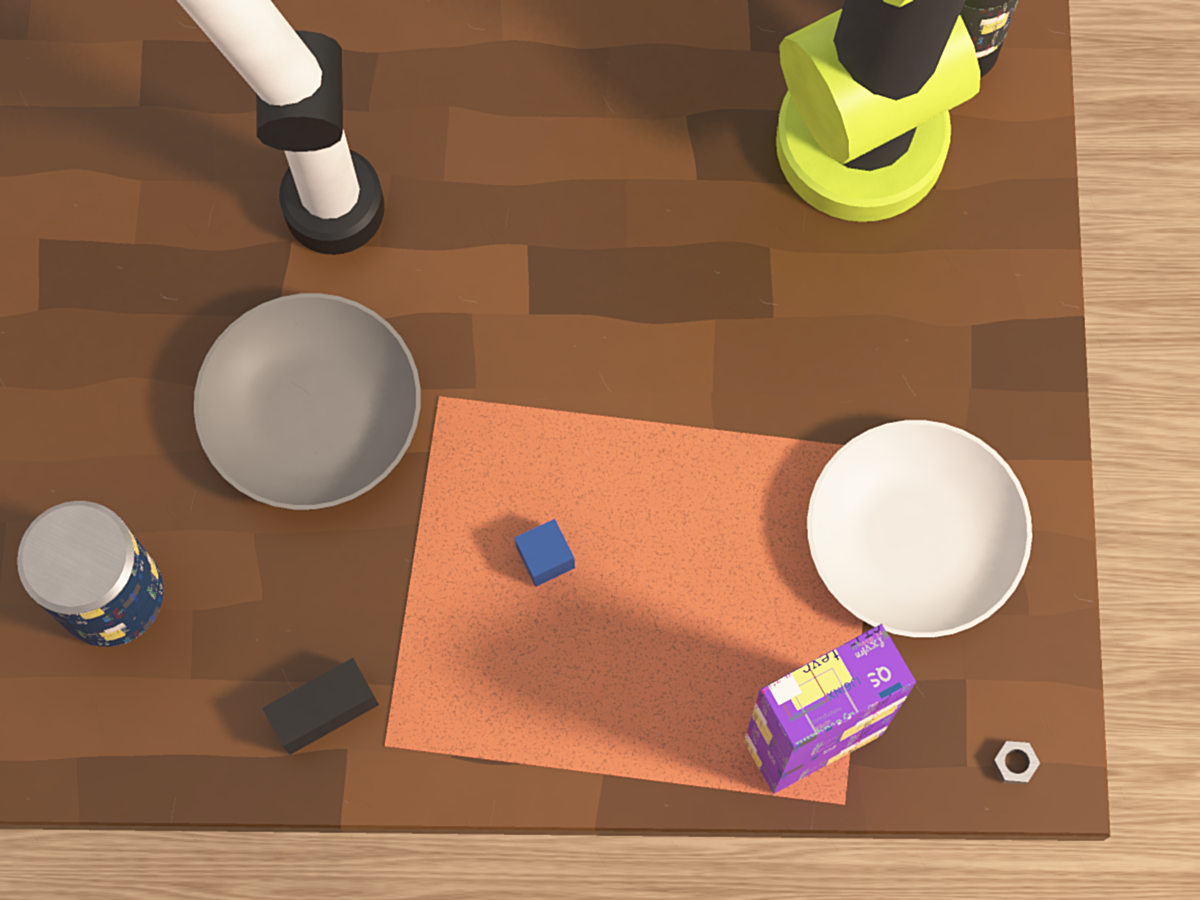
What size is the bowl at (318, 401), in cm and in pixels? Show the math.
True size ≈ 15.3 cm
Endpoints: (194, 401), (419, 401)
Apparent size = 419 − 194 = 225 px
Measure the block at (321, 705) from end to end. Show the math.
True size ≈ 6.7 cm
Endpoints: (275, 731), (365, 681)
Apparent size = √((365 − 275)² + (731 − 681)²) = 103 px
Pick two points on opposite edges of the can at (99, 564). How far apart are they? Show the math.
True size ≈ 7.1 cm
Endpoints: (50, 614), (132, 533)
Apparent size = √((132 − 50)² + (614 − 533)²) = 115 px
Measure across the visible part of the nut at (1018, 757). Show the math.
True size ≈ 3.1 cm
Endpoints: (1002, 782), (1028, 743)
Apparent size = √((1028 − 1002)² + (782 − 743)²) = 47 px
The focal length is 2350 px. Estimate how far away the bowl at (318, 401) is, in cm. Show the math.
Depth = focal length × true size ÷ apparent size = 2350 × 15.3 ÷ 225 = 159.8 cm
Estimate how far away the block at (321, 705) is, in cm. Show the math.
Depth = focal length × true size ÷ apparent size = 2350 × 6.7 ÷ 103 = 152.9 cm
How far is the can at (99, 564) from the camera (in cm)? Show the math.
Depth = focal length × true size ÷ apparent size = 2350 × 7.1 ÷ 115 = 145.1 cm
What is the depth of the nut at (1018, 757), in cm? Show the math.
Depth = focal length × true size ÷ apparent size = 2350 × 3.1 ÷ 47 = 155.0 cm
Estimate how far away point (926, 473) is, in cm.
160.3
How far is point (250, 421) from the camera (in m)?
1.62
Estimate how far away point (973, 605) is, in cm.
156.5
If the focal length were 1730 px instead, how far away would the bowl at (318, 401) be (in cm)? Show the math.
Depth = focal length × true size ÷ apparent size = 1730 × 15.3 ÷ 225 = 117.6 cm
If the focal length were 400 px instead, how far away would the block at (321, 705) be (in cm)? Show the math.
Depth = focal length × true size ÷ apparent size = 400 × 6.7 ÷ 103 = 26.0 cm
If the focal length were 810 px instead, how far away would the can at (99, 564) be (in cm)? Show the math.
Depth = focal length × true size ÷ apparent size = 810 × 7.1 ÷ 115 = 50.0 cm
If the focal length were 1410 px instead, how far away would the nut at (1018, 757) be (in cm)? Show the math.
Depth = focal length × true size ÷ apparent size = 1410 × 3.1 ÷ 47 = 93.0 cm
